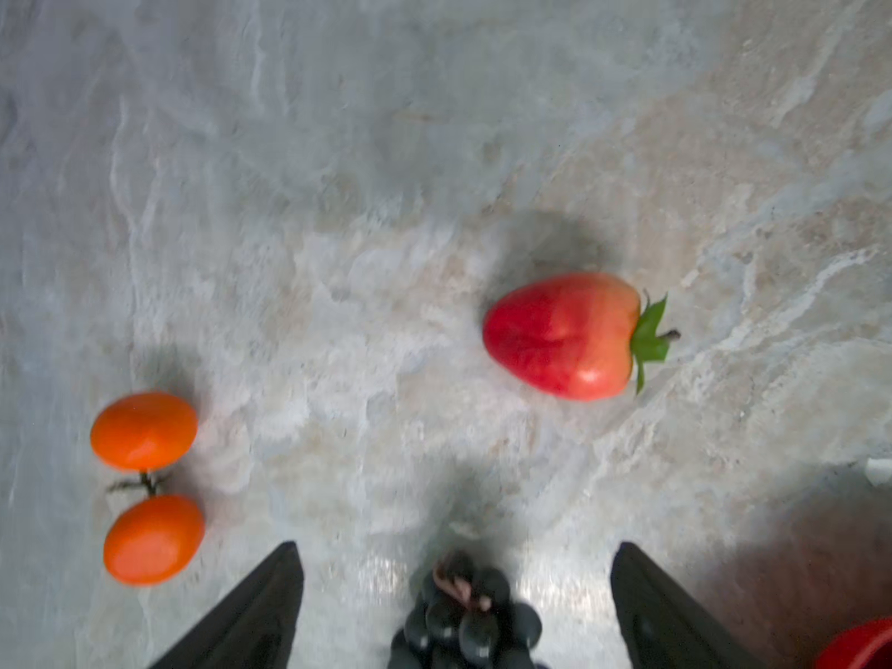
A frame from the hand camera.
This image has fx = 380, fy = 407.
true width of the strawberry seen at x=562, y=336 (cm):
7.4
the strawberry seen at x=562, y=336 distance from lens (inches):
6.7
